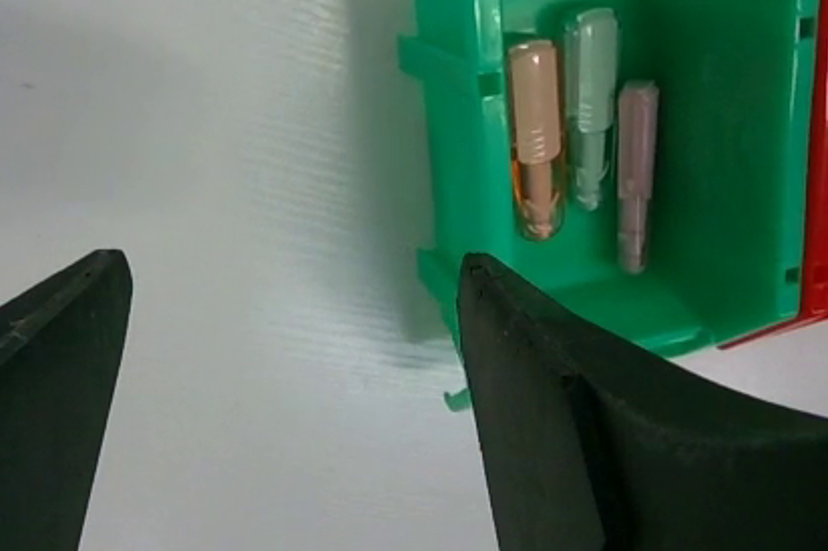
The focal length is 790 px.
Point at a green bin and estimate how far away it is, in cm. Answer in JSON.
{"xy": [724, 87], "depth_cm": 27.9}
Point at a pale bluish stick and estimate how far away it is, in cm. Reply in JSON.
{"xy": [591, 105], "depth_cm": 30.4}
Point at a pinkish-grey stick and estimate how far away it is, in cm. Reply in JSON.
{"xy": [636, 177], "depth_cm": 31.4}
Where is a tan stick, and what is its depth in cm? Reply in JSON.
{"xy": [537, 141], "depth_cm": 30.6}
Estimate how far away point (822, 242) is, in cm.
26.5
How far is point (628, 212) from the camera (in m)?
0.321
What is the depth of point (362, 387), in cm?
33.8
